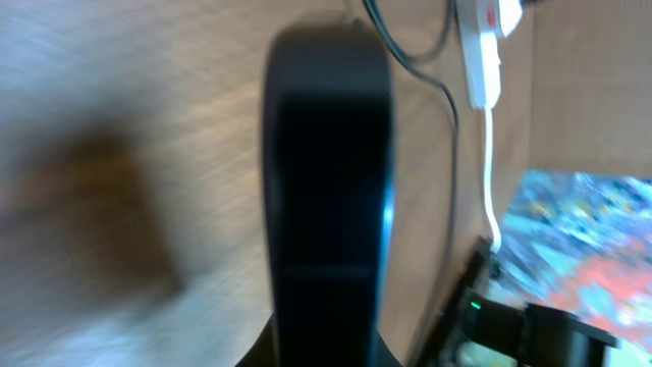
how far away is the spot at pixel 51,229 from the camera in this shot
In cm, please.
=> approx. 12.4 cm
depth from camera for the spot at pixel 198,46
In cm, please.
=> approx. 15.8 cm
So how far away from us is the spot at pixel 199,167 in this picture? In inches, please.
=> approx. 6.5 in
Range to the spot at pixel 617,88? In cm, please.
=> approx. 70.2 cm
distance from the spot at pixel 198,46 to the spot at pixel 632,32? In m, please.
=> approx. 0.868 m
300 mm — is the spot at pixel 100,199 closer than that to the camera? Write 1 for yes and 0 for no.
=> 1
